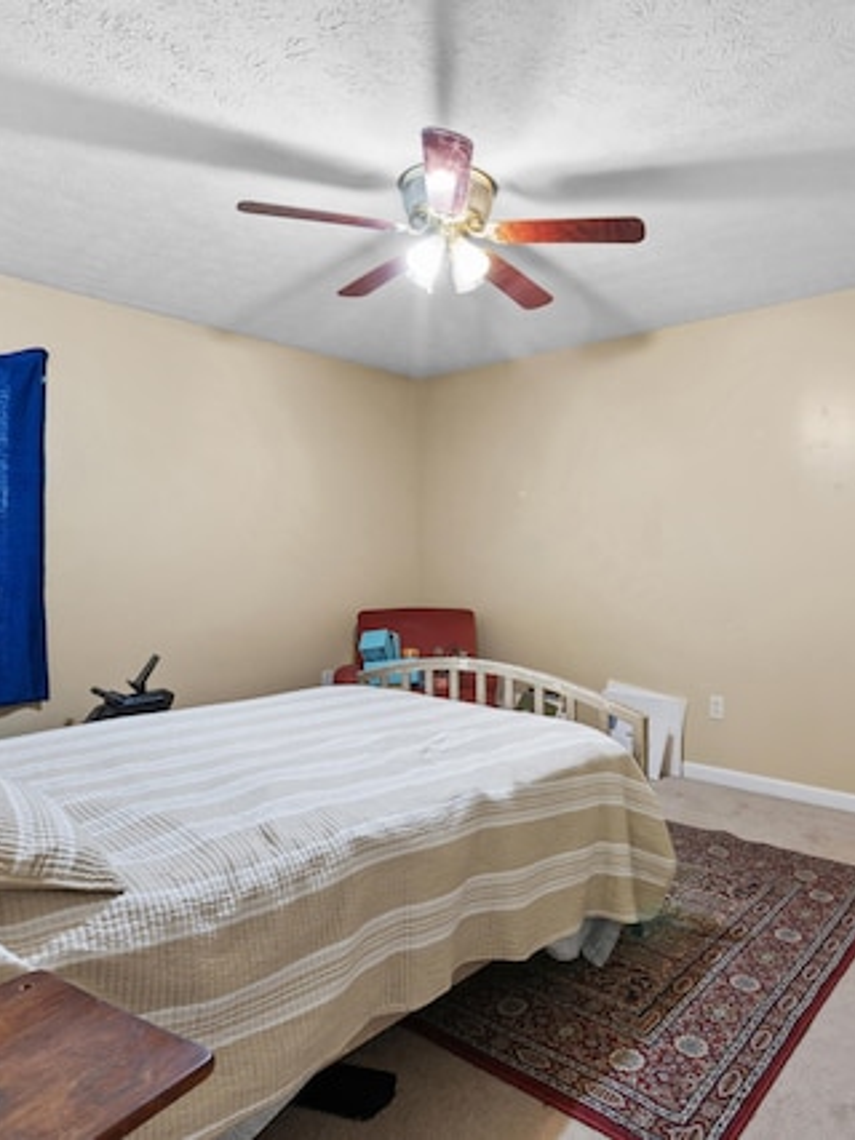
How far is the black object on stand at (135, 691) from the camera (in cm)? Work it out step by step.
Opposite edges: (86, 721), (170, 689)
Actual size ≈ 39.2 cm
Size in the image = √((170 - 86)² + (721 - 689)²) = 90 px
Focal length ≈ 740 px
Distance from the camera = focal length · actual size / size in the image = 740 · 39.2 / 90 = 322.3 cm
